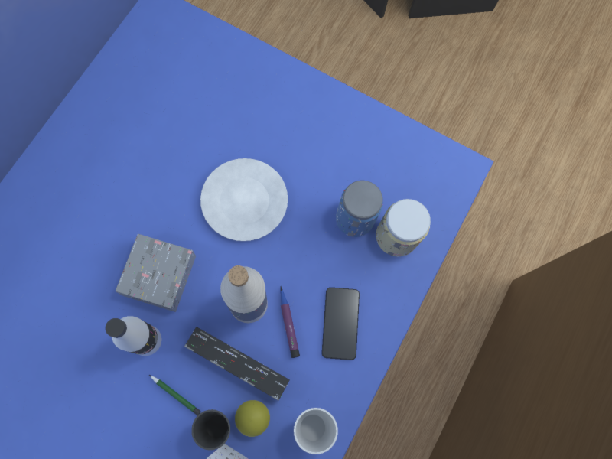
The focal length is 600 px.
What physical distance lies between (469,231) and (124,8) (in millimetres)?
1223

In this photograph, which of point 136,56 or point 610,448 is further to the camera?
point 136,56

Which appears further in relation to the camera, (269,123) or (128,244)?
(269,123)

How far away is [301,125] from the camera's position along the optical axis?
1313 millimetres

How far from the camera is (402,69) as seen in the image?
82.55 inches

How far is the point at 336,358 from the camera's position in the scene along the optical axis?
117.5cm

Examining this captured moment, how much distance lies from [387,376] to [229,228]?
2.744 feet

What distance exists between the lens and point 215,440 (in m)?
1.106

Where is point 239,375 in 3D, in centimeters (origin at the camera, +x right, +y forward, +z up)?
(-12.4, 112.7, -27.4)

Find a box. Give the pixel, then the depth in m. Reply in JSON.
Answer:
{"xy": [156, 272], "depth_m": 1.162}

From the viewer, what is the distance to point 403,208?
1.139 meters

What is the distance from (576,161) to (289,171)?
121.3 cm

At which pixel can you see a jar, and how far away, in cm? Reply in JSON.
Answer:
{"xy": [359, 208], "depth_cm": 112.6}

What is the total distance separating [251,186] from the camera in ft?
4.158

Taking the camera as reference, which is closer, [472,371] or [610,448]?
[610,448]

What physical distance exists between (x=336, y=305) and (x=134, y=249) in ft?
1.357

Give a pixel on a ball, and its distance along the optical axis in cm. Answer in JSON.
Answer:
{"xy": [252, 418], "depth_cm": 108.4}

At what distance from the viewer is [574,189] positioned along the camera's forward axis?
2001 mm

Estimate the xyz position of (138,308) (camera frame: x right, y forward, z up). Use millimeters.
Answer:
(-335, 1194, -158)

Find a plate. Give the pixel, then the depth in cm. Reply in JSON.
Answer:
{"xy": [244, 200], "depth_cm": 125.9}

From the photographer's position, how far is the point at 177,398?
3.744 feet
